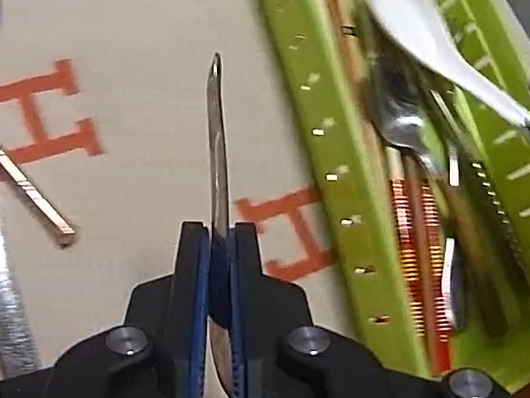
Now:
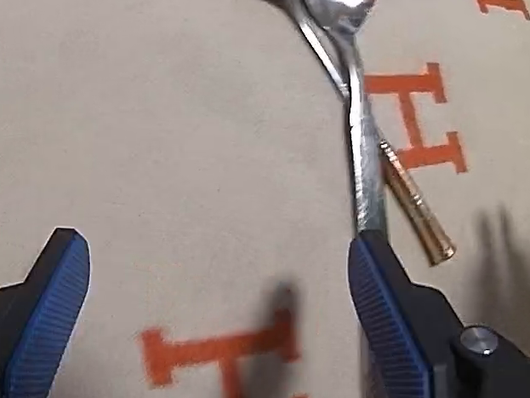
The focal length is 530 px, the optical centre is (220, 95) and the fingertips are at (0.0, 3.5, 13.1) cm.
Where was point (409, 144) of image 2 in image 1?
[29, 140]
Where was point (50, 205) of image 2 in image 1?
out of view
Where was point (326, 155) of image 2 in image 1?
out of view
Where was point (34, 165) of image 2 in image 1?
out of view
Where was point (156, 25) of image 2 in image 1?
out of view
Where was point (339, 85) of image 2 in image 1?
out of view
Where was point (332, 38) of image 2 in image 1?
out of view
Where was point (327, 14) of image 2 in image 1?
out of view
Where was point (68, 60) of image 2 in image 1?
out of view
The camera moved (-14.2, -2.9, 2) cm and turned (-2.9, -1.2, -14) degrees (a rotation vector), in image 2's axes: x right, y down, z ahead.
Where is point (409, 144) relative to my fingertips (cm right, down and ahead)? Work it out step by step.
In image 1: (29, 140)
Lens distortion: small
Corrected for the turn = (29, 140) rotated by (2.9, 1.2, 14) degrees = (40, 67)
Parallax in x = 40 − 409 = -369 px
Pixels from centre = 40 − 220 = -180 px
Depth = (focal length × move right − pixels from centre × move ahead) / parallax = (530 × (-14.2) − (-180) × 2) / (-369) = (-7526 − (-360)) / (-369) = -7166 / (-369) = 19.4 cm
Right of the camera ≈ 7.2 cm
Down from the camera ≈ 1.9 cm
From the fingertips = (right, down, depth) − fingertips = (7.2, 1.9, 19.4) − (0.0, 3.5, 13.1) = (7.2, -1.6, 6.3) cm
Between the fingers? no
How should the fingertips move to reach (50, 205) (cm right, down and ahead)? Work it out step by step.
In image 1: out of view, so can't triangulate
Depth ≈ 13.7 cm
Right of the camera ≈ -4.6 cm
Down from the camera ≈ 3.0 cm
From the fingertips = (right, down, depth) − fingertips = (-4.6, 3.0, 13.7) − (0.0, 3.5, 13.1) = (-4.6, -0.5, 0.6) cm
Between the fingers? maybe
